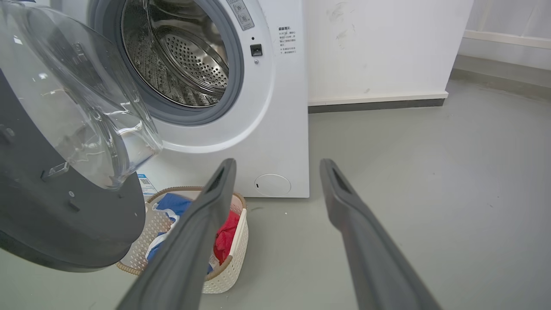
how far away is the spot at pixel 452,129 from the camera in this shot
Use millimeters. 891 millimetres
Estimate the distance that separates the spot at pixel 452,129 and the spot at pixel 489,170. Use millimeters. 249 millimetres
Is the spot at pixel 52,261 in front of the spot at pixel 498,172, as seen from the camera? Yes or no? yes
